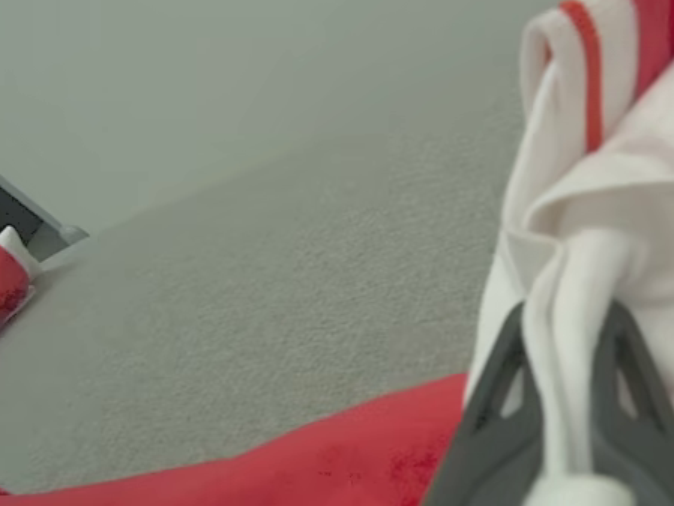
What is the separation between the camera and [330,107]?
0.830 metres

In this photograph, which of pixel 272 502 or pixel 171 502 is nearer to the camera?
pixel 272 502

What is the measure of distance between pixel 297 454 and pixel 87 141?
90.4 cm

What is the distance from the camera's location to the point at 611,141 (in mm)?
93

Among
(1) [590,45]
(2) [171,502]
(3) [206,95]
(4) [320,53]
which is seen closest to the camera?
(1) [590,45]

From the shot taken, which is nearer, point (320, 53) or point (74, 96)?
point (320, 53)

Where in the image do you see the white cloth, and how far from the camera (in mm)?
(671, 198), 82 mm

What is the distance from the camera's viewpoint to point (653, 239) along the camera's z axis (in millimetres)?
85

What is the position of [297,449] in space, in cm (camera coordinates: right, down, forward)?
(-1.0, 5.2, 20.5)

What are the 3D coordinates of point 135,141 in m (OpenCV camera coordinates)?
(-0.230, -0.134, 1.004)

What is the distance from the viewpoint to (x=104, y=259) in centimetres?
55.5

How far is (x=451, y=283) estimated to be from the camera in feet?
0.836

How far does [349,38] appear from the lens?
0.757 metres

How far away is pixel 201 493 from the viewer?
217mm

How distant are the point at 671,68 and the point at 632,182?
0.079ft

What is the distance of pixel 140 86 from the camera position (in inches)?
36.51

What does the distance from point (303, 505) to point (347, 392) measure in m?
0.057

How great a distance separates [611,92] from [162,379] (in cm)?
28.6
